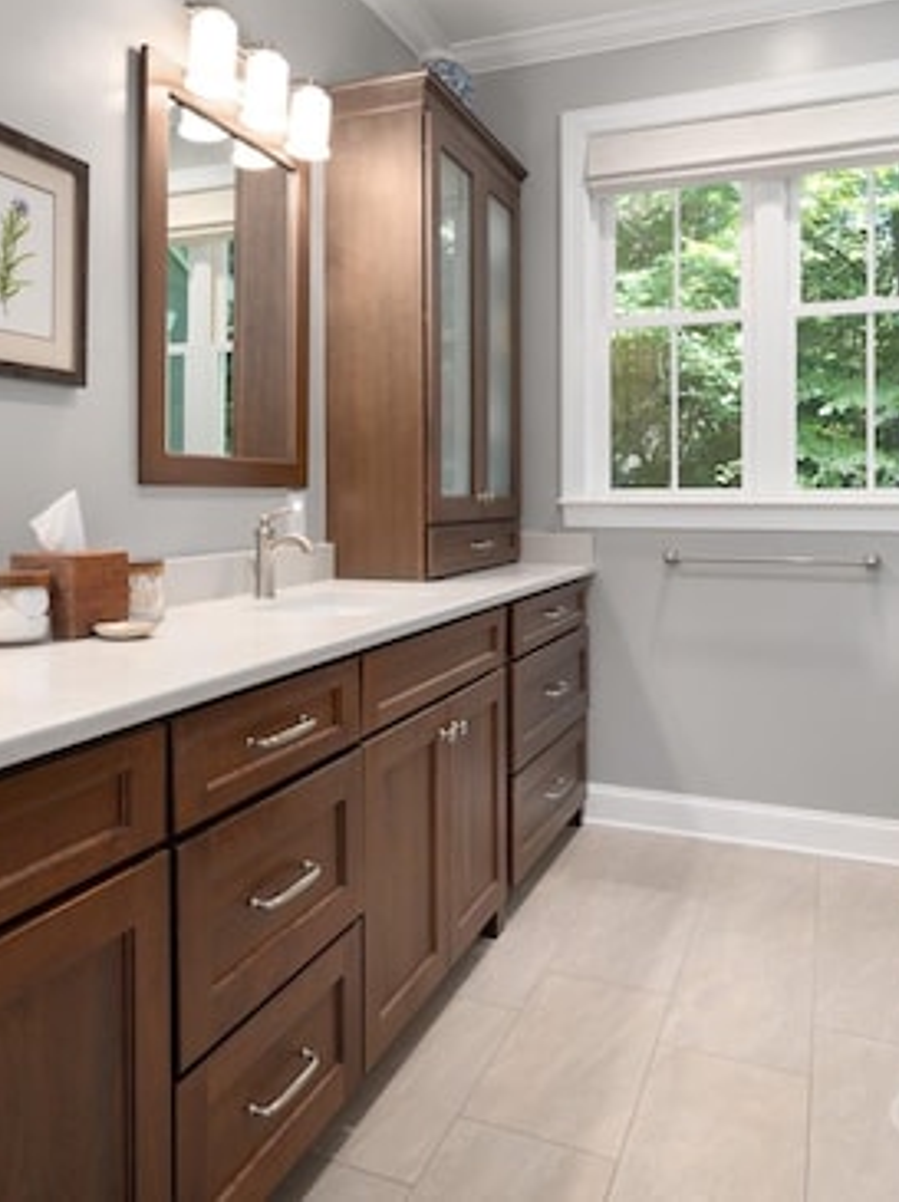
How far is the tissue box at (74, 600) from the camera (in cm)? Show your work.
Edges: (9, 566), (130, 566)
Physical size ≈ 19.6 cm
Size in the image = 130 − 9 = 121 px
Focal length ≈ 980 px
Depth = focal length × physical size ÷ size in the image = 980 × 19.6 ÷ 121 = 158.7 cm
